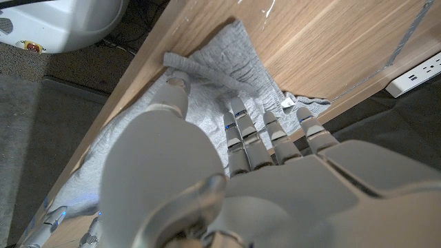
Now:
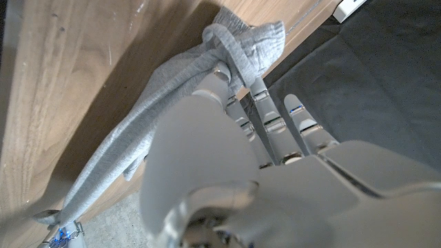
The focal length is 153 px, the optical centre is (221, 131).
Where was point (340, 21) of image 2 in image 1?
[395, 96]
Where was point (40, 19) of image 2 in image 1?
[141, 83]
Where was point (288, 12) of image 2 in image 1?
[335, 85]
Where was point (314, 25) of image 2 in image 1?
[363, 96]
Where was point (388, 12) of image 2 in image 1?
out of view
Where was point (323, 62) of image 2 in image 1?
[374, 133]
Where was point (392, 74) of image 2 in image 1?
out of view
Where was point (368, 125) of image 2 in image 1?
out of view
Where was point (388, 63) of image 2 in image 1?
out of view
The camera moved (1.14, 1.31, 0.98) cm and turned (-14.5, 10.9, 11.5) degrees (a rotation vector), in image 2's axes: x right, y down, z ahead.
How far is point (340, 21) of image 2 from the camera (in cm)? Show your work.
Match in image 1: (395, 96)
Lens distortion: small, but non-square pixels can throw off triangulation
Depth ≈ 58.3 cm
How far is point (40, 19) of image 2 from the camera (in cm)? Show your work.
Match in image 1: (141, 83)
Lens distortion: small, but non-square pixels can throw off triangulation
Depth ≈ 9.9 cm
